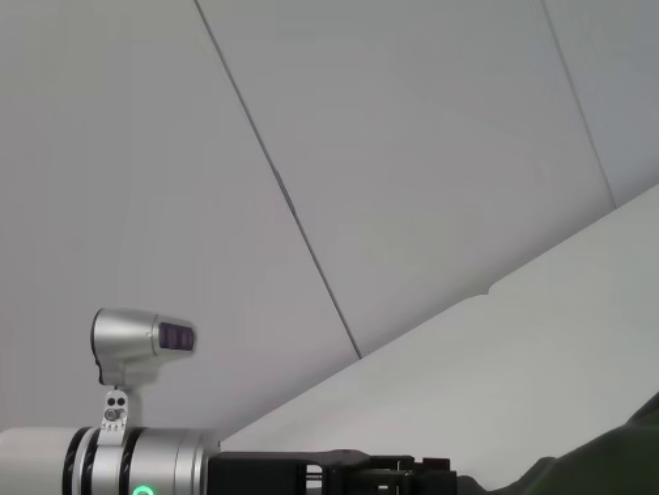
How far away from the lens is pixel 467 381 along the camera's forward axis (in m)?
0.706

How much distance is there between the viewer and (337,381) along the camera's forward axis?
852mm

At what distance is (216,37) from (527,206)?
1.380 ft

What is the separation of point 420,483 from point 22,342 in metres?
0.496

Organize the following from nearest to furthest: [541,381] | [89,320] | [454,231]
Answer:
1. [541,381]
2. [89,320]
3. [454,231]

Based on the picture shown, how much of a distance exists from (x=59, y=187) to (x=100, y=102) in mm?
93

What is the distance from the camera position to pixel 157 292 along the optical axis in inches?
32.97

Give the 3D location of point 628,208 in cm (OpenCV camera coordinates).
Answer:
(36.6, -4.7, 96.1)

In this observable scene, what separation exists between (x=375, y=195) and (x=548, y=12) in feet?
1.016

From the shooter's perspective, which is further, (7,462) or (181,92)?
(181,92)

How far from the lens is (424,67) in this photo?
0.904 metres

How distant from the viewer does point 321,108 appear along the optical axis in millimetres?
872

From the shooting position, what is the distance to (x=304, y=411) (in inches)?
32.04

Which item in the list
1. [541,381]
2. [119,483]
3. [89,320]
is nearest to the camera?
[119,483]

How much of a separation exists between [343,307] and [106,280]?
258mm

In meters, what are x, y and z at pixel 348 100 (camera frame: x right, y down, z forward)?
(0.021, -0.164, 0.880)

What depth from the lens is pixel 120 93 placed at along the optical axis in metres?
0.806

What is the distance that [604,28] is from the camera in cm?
97.4

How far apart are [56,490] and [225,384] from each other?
0.417 m

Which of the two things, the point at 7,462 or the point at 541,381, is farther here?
the point at 541,381

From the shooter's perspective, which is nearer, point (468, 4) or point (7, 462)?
point (7, 462)

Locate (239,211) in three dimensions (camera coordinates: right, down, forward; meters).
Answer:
(-0.096, -0.039, 0.856)

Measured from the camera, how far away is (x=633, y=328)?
662mm
